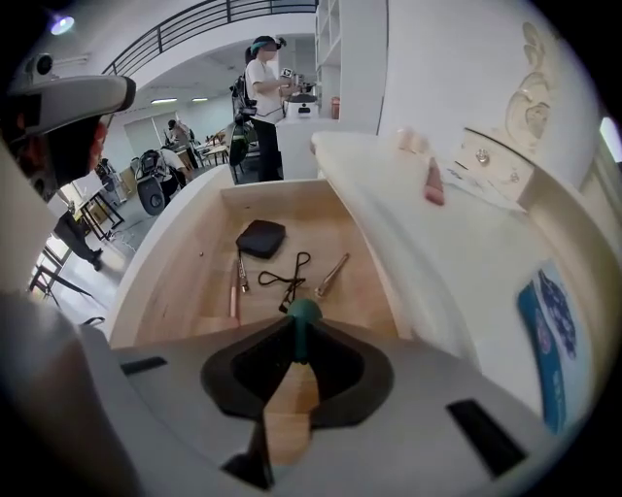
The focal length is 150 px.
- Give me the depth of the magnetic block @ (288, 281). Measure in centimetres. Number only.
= No magnetic block visible.
- How much further from the camera does the spot at (200, 196) appear to be than the spot at (395, 233) in centimetres? Number only.
= 11.9
- From where this photo was taken, how far away is the wooden drawer @ (209, 281) in centimetres? Number only.
= 19.5
